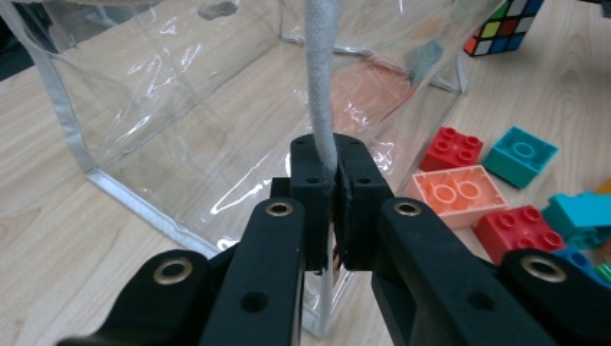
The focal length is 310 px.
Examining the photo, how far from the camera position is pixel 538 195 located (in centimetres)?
22.1

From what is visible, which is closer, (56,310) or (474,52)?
(56,310)

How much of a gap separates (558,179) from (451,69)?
142mm

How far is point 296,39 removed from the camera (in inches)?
14.11

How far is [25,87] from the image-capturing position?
0.295 m

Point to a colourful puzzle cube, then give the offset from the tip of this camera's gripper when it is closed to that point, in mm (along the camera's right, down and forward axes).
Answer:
(505,22), offset (198, -149, 207)

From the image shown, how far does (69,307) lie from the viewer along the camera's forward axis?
0.555ft

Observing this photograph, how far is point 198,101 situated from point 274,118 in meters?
0.075

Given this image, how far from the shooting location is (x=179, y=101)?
28.4 cm

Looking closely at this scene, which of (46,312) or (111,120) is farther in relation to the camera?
(111,120)

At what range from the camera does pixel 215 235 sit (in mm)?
197

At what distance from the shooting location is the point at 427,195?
19.7cm

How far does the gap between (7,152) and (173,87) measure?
13.6 cm

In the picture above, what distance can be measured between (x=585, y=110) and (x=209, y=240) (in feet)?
1.115

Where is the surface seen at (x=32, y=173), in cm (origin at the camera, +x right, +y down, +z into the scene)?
(-20.0, 0.0, 22.7)

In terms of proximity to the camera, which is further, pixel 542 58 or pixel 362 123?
pixel 542 58

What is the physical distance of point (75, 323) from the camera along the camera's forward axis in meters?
0.164

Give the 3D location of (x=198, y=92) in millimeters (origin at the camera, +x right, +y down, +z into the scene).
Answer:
(-101, -75, 293)
